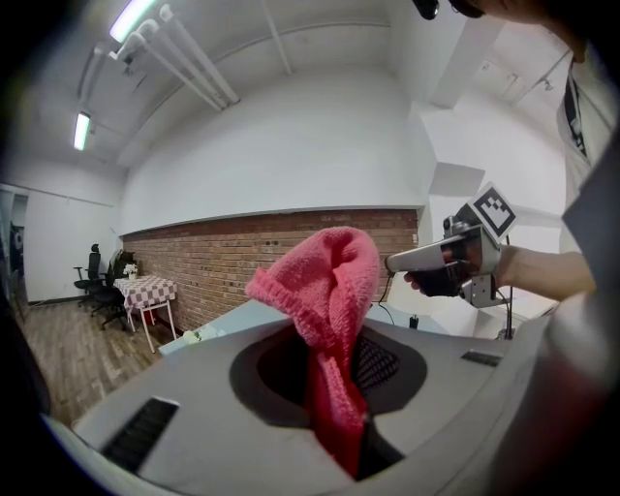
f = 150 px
Q: point <238, 184> further from lens than point <434, 240>
Yes or no?
A: yes
Q: Give me the range from the camera to point <284, 249>. Roughly is fine. Reply in plain English.
A: It's 111cm away.
Q: In this picture, how far from the camera is point <336, 126>? Roughly is fine. Reply in plain English.
A: That's 92cm.
Q: Compute the depth of point <214, 246> in camera coordinates. Roughly is fine. Reply in plain English.
A: The depth is 123cm.
